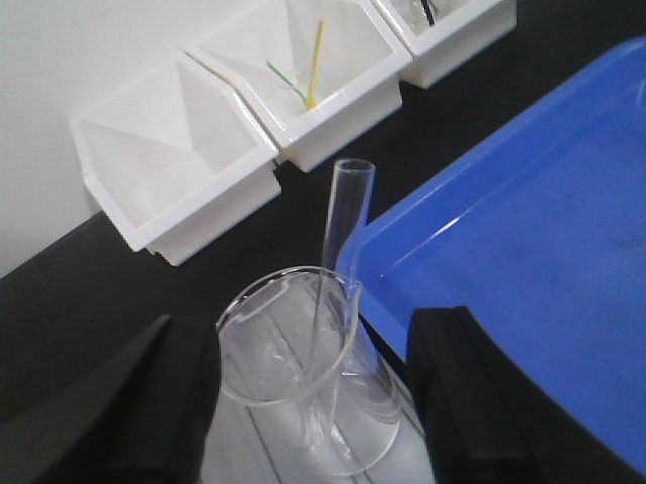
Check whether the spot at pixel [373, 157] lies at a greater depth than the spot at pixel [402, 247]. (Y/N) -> Y
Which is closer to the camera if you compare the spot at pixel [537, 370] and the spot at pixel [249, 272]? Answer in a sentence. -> Measured from the camera, the closer of the spot at pixel [537, 370] and the spot at pixel [249, 272] is the spot at pixel [537, 370].
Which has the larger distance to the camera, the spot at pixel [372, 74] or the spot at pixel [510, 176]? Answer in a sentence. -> As for the spot at pixel [372, 74] and the spot at pixel [510, 176], the farther away is the spot at pixel [372, 74].
